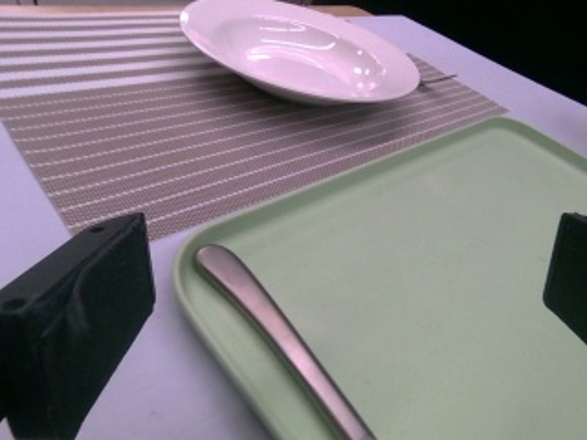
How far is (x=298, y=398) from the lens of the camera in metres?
0.15

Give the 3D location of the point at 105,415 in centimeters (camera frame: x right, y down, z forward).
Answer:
(-6.4, 6.7, 13.8)

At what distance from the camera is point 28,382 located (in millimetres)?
58

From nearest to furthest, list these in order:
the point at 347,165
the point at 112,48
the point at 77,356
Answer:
the point at 77,356 → the point at 347,165 → the point at 112,48

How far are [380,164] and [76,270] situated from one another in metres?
0.23

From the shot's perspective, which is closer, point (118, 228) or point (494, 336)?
point (118, 228)

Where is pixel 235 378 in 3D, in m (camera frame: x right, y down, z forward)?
(-0.021, 0.058, 0.145)

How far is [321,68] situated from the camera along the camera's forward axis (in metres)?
0.39

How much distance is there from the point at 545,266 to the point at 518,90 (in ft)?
1.16

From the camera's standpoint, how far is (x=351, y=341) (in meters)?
0.17

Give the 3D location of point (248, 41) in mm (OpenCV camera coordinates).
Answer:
(-43, -172, 383)

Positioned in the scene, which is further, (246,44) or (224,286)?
(246,44)

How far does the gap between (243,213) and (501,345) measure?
144 mm

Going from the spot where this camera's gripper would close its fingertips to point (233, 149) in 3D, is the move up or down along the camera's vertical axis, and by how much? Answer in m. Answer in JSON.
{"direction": "up", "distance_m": 0.049}

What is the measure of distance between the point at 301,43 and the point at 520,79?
0.33 meters

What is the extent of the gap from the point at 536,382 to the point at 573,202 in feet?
0.64

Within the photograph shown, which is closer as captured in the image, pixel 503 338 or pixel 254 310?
pixel 254 310

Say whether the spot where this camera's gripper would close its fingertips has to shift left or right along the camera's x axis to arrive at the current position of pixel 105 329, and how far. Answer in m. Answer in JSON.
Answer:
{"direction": "left", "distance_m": 0.048}

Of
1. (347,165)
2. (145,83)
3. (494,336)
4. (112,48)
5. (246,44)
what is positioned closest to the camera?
(494,336)

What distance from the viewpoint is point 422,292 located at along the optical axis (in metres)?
0.21

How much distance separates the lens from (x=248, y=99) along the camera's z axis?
323mm

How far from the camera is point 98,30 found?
35.9 centimetres

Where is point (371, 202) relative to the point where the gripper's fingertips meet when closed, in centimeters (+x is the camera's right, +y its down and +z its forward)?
(3.6, -1.3, 14.1)

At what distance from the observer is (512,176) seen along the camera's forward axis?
0.32m

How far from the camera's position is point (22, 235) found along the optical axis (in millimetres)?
183

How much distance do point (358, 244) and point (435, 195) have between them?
8.9 cm

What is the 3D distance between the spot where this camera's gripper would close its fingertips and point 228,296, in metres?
0.08
